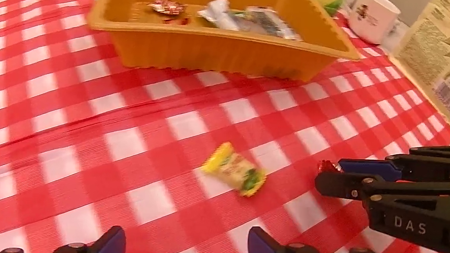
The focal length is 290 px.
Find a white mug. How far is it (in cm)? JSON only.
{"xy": [372, 16], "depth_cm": 38.2}
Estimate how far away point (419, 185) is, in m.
0.126
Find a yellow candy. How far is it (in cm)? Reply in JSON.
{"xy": [225, 164], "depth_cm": 22.5}
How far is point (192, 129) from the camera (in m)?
0.249
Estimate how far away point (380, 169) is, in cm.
18.2
